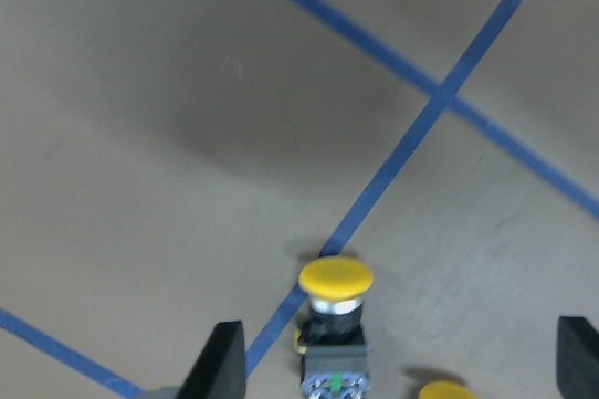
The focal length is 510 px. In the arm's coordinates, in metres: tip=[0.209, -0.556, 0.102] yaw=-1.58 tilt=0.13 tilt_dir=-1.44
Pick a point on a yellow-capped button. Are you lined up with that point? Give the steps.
Yellow-capped button: pixel (339, 277)
Where the gripper would land: (352, 233)
Error right in the picture ≈ -0.008 m
Error up in the picture ≈ -0.021 m
Picture right, in the arm's axes = (cos(yaw), sin(yaw)) = (cos(-1.58), sin(-1.58)) = (-0.009, -1.000)
Picture up, in the arm's axes = (-sin(yaw), cos(yaw)) = (1.000, -0.009)
Move = error right * picture right + error up * picture up = -0.008 * (-0.009, -1.000) + (-0.021) * (1.000, -0.009) = (-0.021, 0.008) m
Target = tip + move = (0.209, -0.556) + (-0.021, 0.008) = (0.188, -0.548) m
Distance to move = sqrt((-0.021)^2 + 0.008^2) = 0.022 m
Lined up (within 0.02 m)? 0.022 >= 0.02, so no
